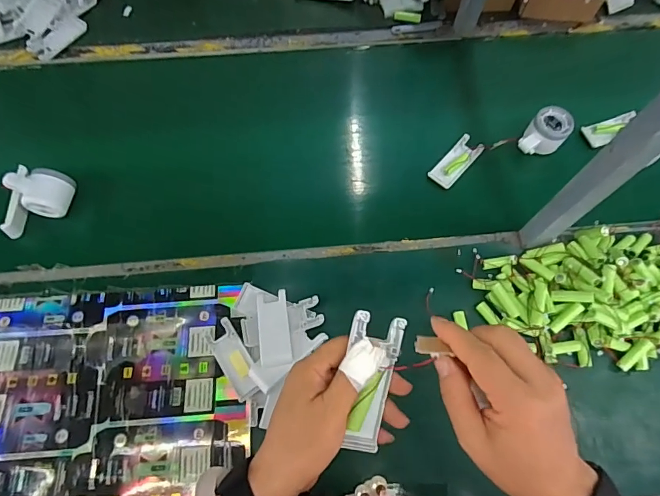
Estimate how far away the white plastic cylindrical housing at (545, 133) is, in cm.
69.4
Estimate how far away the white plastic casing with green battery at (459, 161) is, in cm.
69.3
